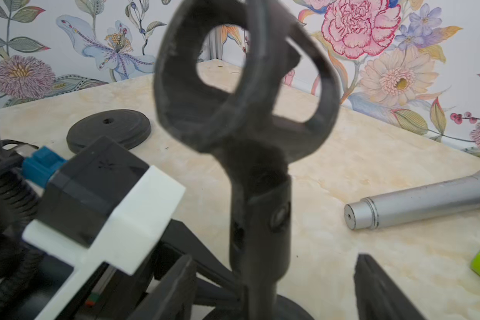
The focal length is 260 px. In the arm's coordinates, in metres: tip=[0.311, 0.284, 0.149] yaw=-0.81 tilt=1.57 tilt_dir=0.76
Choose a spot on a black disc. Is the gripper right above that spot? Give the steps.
Black disc: pixel (123, 125)
Spot straight below the gripper: (277, 273)
Offset right in the image: about -0.236 m
Offset up in the image: about 0.302 m
Image right, in the arm's axes = (cos(yaw), sin(yaw)) = (cos(-0.81), sin(-0.81)) = (0.689, -0.724)
Image up, in the arm's axes = (-sin(yaw), cos(yaw)) = (0.724, 0.689)
Move = offset right * image right + offset up * image up = -0.236 * (0.689, -0.724) + 0.302 * (0.724, 0.689) = (0.056, 0.379) m
New position = tip + move = (0.311, 0.284) + (0.056, 0.379) = (0.367, 0.663) m
Distance to move = sqrt(0.056^2 + 0.379^2) = 0.383 m
Lined up (within 0.02 m)? 0.383 >= 0.02, so no
